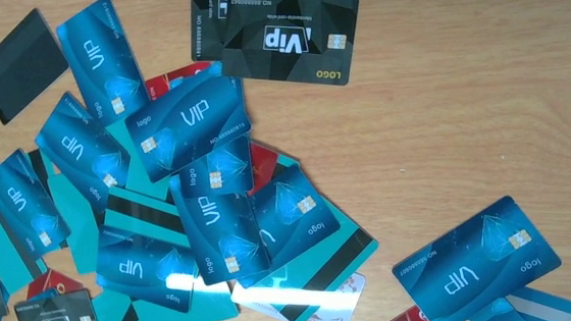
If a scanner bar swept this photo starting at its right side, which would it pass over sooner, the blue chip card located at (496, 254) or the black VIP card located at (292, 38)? the blue chip card
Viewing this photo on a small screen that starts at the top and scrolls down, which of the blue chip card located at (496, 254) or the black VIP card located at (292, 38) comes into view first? the black VIP card
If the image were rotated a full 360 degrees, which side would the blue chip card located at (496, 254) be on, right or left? right
